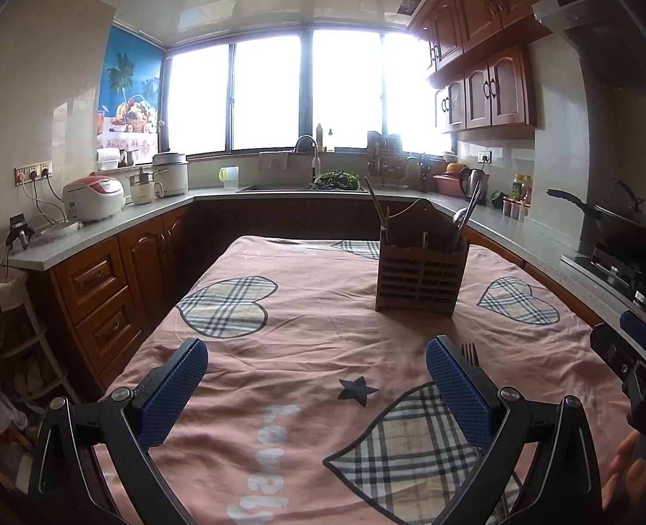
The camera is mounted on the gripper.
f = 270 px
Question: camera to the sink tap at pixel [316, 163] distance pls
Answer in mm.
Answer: The depth is 1808 mm.

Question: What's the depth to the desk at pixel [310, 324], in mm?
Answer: Roughly 392 mm from the viewpoint.

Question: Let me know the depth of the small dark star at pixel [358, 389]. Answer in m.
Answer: It's about 0.273 m away.

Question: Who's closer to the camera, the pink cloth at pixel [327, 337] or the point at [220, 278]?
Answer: The pink cloth at pixel [327, 337] is nearer the lens.

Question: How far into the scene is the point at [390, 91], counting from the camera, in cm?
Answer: The depth is 189.1 cm.

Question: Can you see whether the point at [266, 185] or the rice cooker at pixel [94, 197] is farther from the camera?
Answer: Looks like the point at [266, 185].

